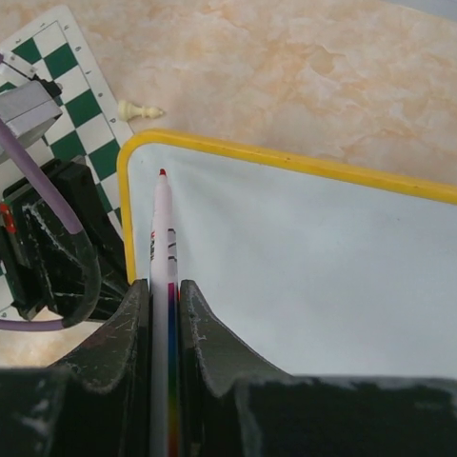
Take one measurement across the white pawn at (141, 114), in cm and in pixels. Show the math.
True size ≈ 4.1 cm
Edge pixels: (118, 109), (155, 117)
Size in pixels = √((155 − 118)² + (117 − 109)²) = 38 px
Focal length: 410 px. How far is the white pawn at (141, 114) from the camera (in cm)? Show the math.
Distance from the camera = focal length × true size ÷ size in pixels = 410 × 4.1 ÷ 38 = 44.2 cm
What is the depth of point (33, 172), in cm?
17.5
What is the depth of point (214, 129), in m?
0.435
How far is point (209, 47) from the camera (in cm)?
45.4
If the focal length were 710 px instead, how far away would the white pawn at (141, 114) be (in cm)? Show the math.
Distance from the camera = focal length × true size ÷ size in pixels = 710 × 4.1 ÷ 38 = 76.6 cm
